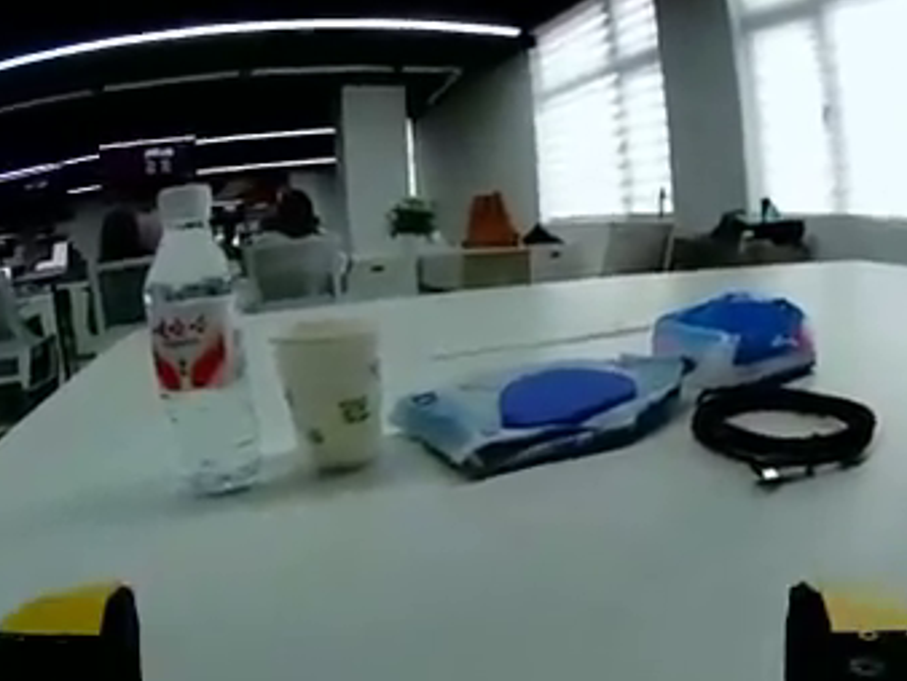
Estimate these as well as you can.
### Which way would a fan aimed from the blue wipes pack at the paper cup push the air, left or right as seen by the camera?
left

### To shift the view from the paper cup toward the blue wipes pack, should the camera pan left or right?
right

